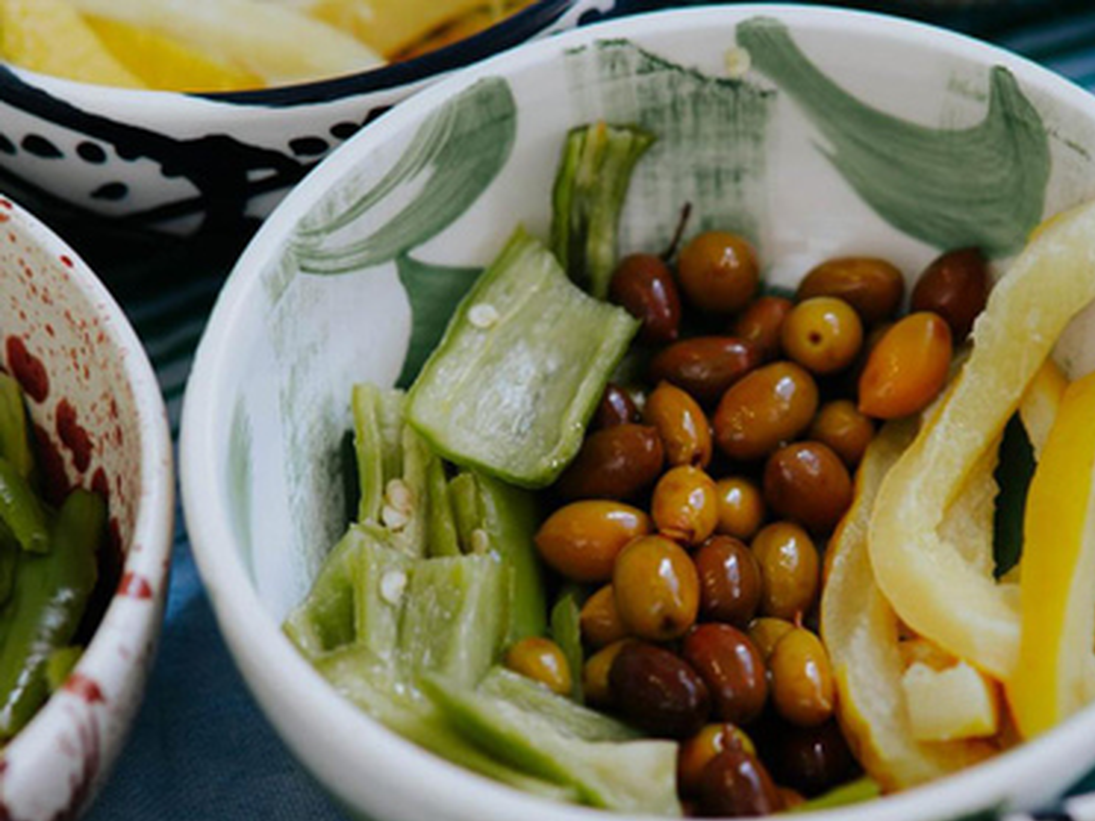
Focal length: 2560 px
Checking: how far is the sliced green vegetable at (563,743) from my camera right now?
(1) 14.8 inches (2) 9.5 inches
1

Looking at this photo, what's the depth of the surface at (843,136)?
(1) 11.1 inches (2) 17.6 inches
2

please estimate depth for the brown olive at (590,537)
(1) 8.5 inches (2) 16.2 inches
2

